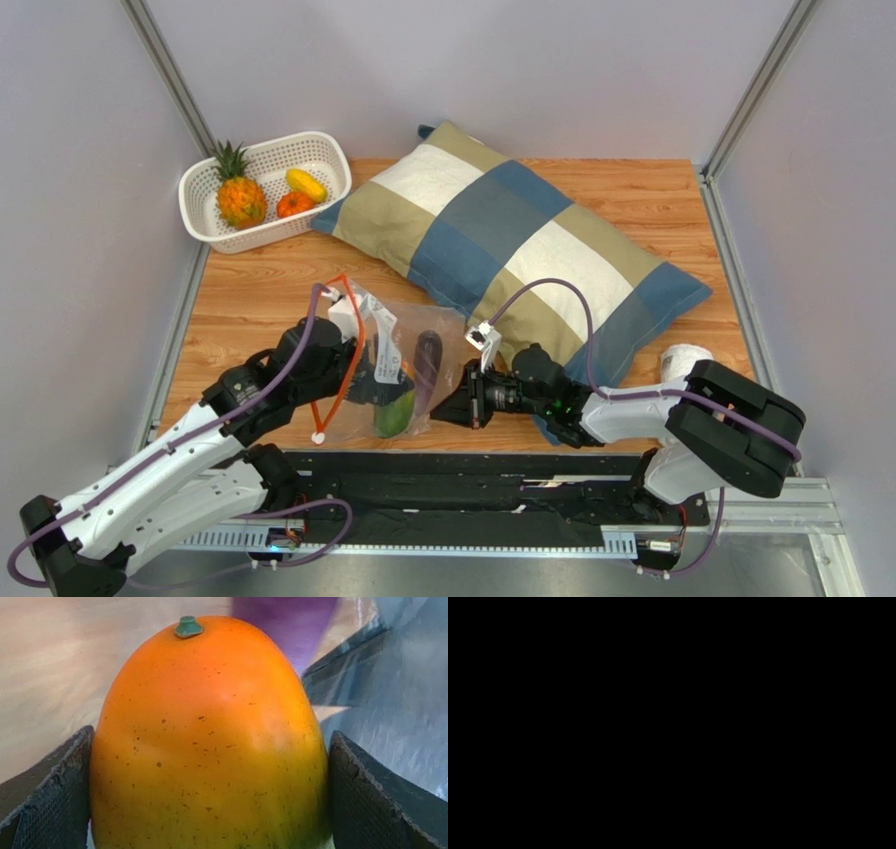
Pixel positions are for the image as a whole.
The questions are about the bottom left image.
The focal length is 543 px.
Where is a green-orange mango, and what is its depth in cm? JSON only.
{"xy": [209, 749], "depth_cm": 12.0}
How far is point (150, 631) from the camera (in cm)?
30.4
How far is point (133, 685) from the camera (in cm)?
13.2
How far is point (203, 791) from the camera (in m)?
0.119
